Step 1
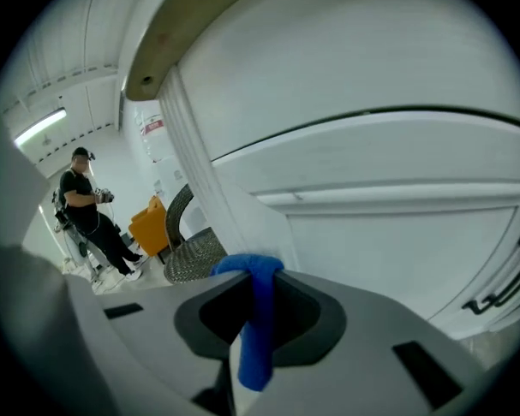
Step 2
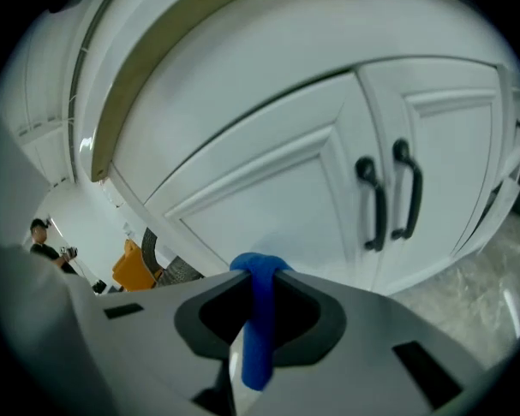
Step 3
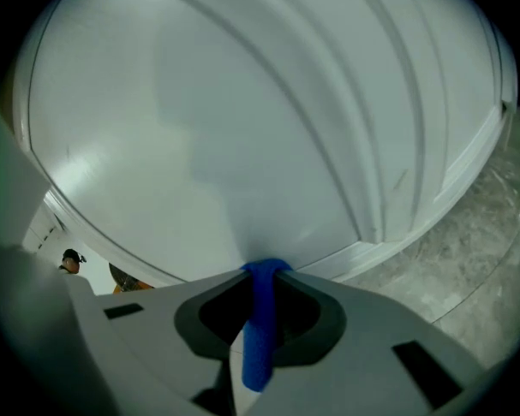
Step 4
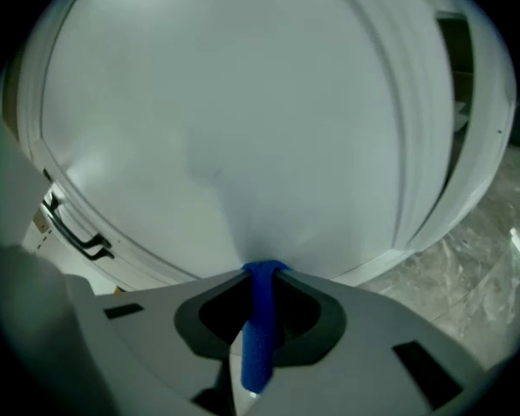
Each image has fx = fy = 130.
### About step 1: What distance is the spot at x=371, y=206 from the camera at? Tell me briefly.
Its depth is about 5.8 cm.

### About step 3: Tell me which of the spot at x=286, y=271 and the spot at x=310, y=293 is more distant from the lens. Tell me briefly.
The spot at x=286, y=271.

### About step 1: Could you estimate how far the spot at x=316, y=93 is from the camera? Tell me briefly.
4.3 cm from the camera.

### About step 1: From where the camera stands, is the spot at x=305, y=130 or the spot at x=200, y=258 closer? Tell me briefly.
That would be the spot at x=305, y=130.

